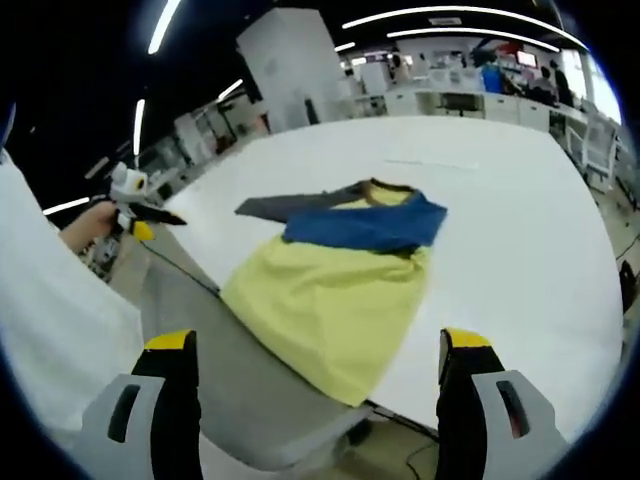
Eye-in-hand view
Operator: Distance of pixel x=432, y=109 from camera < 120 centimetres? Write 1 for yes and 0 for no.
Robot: 0
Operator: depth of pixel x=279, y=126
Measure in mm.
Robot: 2969 millimetres
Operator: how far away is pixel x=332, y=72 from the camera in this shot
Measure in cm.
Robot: 253 centimetres
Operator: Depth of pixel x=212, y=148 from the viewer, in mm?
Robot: 4845 millimetres
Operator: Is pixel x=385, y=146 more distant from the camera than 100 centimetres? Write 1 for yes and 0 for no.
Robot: 0
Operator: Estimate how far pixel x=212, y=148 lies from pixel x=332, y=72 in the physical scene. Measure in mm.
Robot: 3827 millimetres
